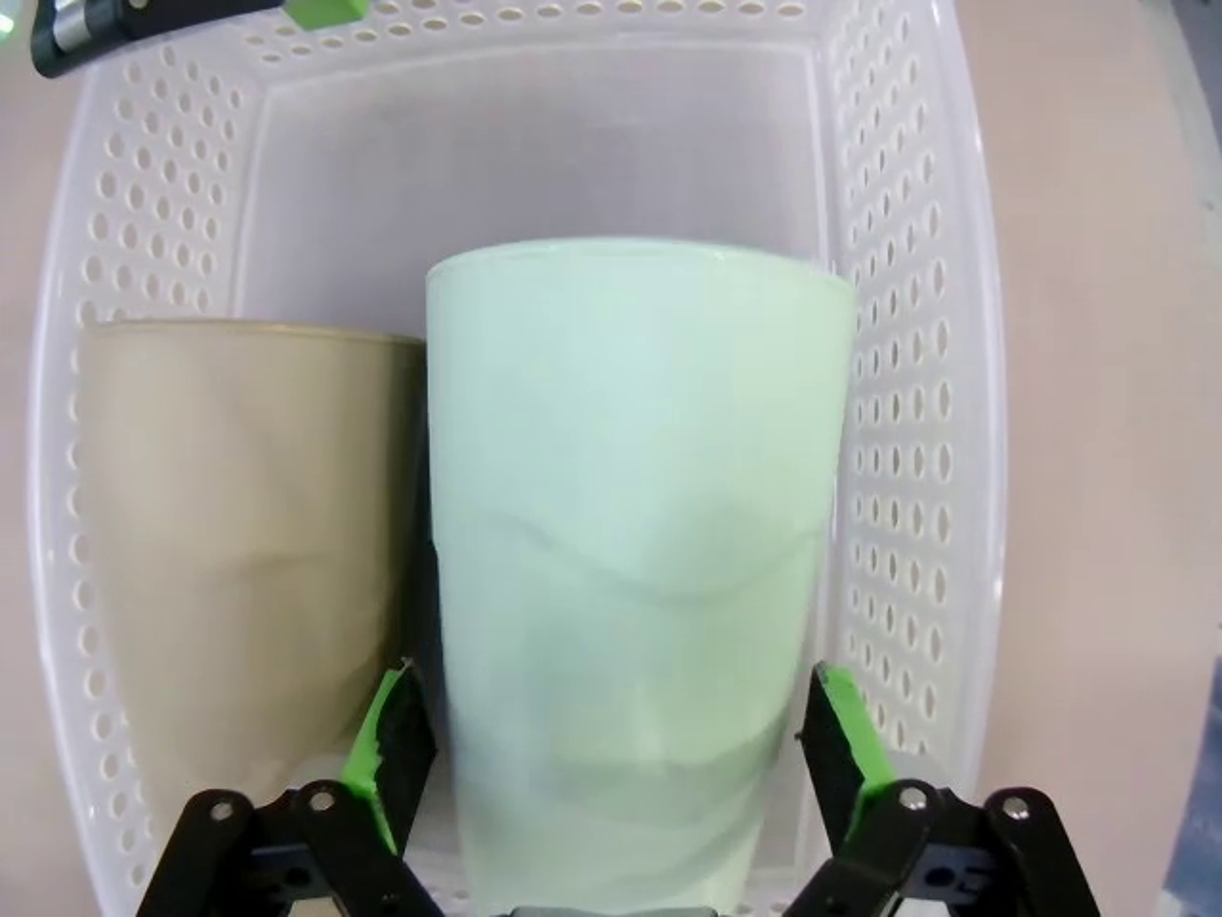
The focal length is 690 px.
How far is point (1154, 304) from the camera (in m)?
0.177
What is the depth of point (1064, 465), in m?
0.180
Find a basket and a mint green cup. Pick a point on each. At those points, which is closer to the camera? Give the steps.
Basket: at (264, 170), depth ≈ 20.3 cm
Mint green cup: at (638, 392), depth ≈ 9.8 cm
Comparison: 9.8 < 20.3
Closer: mint green cup
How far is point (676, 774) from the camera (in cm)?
11.3
